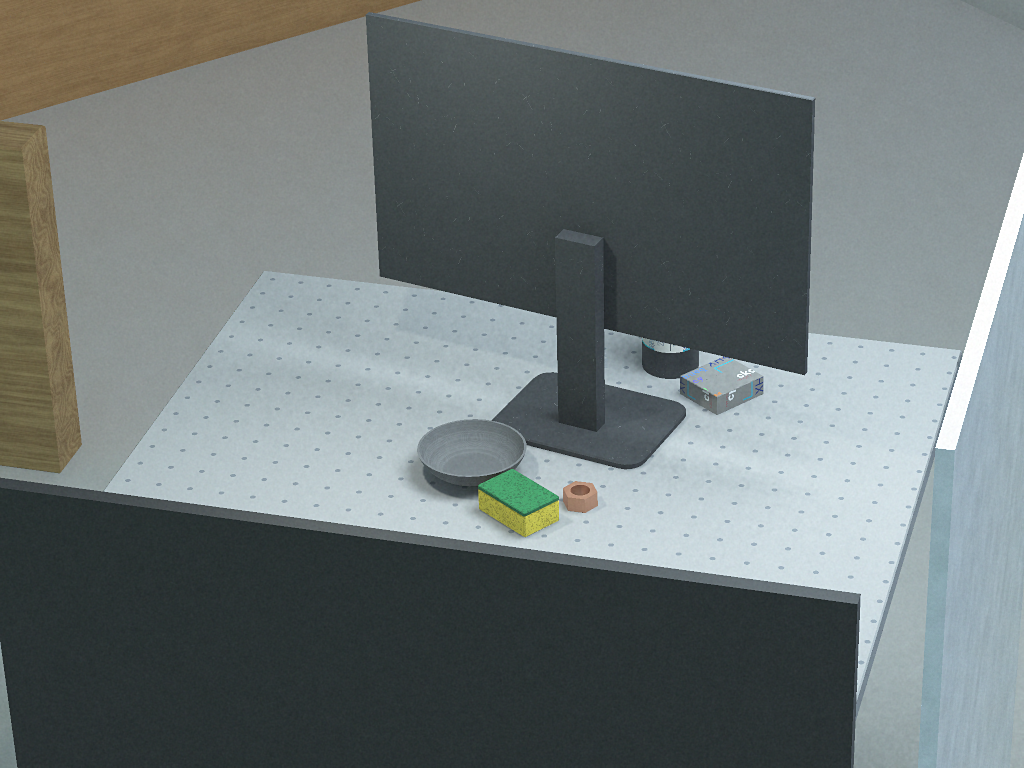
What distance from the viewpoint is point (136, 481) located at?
380.9 cm

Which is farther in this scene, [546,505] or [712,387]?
[712,387]

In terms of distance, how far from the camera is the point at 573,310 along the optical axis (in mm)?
3791

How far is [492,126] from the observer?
3.750 metres

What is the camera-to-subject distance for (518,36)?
23.361ft

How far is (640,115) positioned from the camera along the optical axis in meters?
3.638

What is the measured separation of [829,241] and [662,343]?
2279 millimetres

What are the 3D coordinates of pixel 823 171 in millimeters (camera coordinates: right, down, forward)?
(670, -457, 6468)

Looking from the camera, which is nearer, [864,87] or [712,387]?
[712,387]

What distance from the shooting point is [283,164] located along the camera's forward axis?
656.2 centimetres

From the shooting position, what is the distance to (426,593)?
335.2 centimetres

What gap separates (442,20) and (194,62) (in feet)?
2.026

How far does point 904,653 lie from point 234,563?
1.828 metres

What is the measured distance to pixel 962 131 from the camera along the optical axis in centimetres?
662.0

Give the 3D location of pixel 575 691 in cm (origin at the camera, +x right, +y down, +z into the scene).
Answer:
(7.1, 34.4, 336.4)

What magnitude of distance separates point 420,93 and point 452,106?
0.046 meters

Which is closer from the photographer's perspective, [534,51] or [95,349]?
[534,51]
